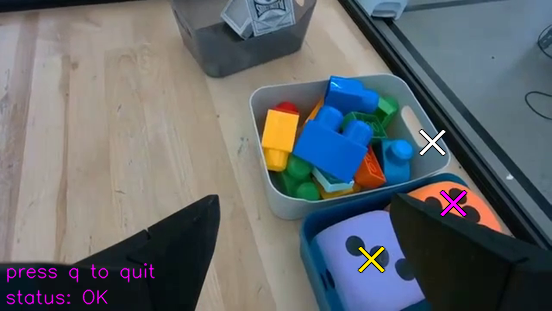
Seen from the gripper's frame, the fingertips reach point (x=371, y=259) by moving 0.07 m right, 0.10 m down and 0.09 m forward.
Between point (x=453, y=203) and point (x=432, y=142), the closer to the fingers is point (x=453, y=203).
